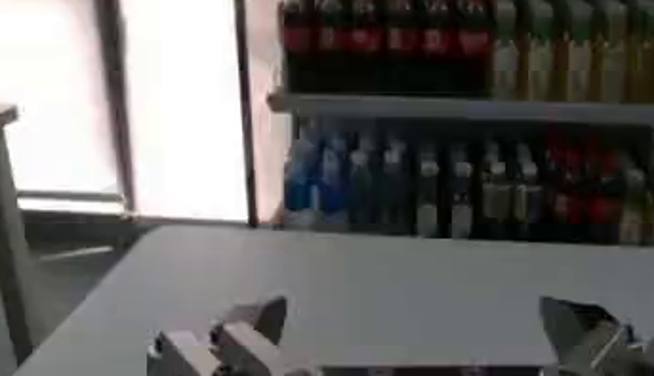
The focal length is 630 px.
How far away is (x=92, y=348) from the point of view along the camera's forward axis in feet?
1.465

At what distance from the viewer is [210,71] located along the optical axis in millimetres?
2029

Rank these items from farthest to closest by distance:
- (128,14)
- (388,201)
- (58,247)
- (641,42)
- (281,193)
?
(58,247), (128,14), (281,193), (388,201), (641,42)

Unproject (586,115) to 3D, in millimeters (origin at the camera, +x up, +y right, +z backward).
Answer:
(145, 519, -1213)

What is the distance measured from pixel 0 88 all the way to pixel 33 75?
0.137m

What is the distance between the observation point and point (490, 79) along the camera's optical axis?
1.260 meters

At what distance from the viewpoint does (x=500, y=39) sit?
1225 mm

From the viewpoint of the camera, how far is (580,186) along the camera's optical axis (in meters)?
1.291

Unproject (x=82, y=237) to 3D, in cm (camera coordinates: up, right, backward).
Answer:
(-17.5, -87.6, -236.1)

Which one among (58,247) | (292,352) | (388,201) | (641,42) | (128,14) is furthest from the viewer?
(58,247)

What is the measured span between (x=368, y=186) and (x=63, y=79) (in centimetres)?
128.9

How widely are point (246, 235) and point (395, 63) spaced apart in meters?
0.774

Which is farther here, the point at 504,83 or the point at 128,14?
the point at 128,14

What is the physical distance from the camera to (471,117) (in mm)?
1248

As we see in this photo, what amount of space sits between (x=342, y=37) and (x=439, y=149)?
0.362 meters

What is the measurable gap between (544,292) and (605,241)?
93.9 cm

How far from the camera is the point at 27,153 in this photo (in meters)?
2.282

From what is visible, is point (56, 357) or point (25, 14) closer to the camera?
point (56, 357)

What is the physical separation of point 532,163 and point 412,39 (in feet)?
1.251

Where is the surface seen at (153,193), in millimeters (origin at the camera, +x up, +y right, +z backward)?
(-16, -593, -2233)

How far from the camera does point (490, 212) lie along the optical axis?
1.333 metres

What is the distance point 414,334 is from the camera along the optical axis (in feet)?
1.465

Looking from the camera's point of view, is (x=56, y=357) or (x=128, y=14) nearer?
(x=56, y=357)
